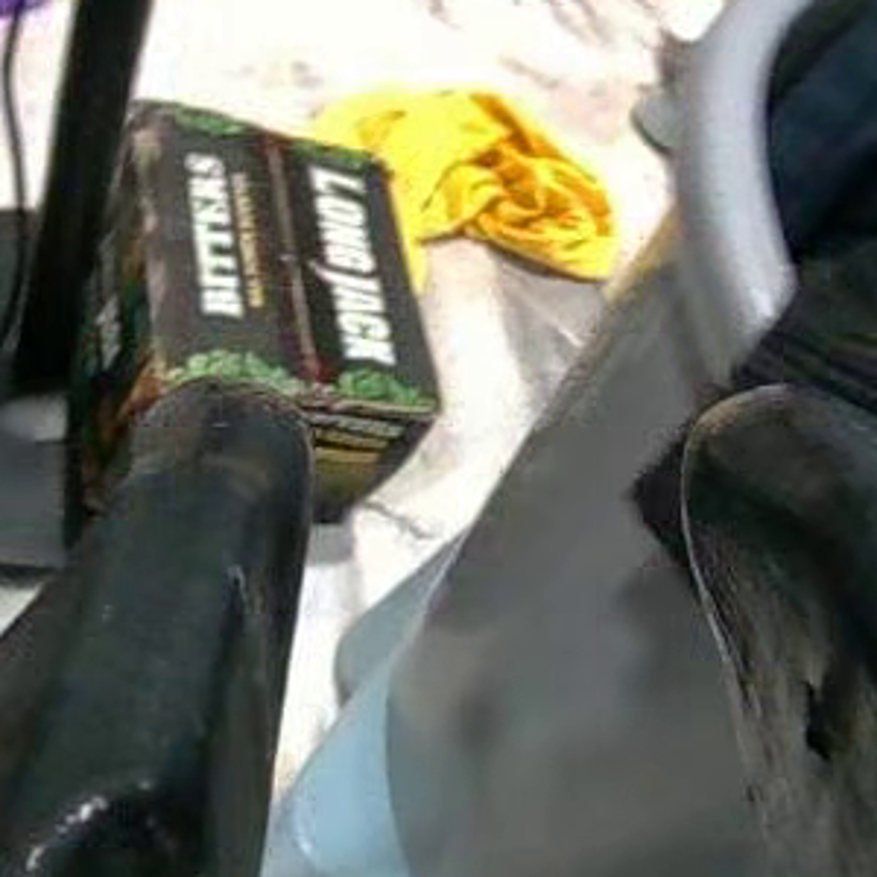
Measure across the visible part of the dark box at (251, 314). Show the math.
True span: about 23.7 cm
Edge pixels: (86, 314), (419, 314)
Apparent span = 419 - 86 = 333 px
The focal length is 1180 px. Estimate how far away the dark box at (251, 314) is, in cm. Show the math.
Distance from the camera = focal length * true span / apparent span = 1180 * 23.7 / 333 = 84.0 cm
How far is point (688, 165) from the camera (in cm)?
24.5
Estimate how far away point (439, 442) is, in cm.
99.1
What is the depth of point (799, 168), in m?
0.32
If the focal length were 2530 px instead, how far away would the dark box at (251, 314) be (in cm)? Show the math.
Distance from the camera = focal length * true span / apparent span = 2530 * 23.7 / 333 = 180.1 cm
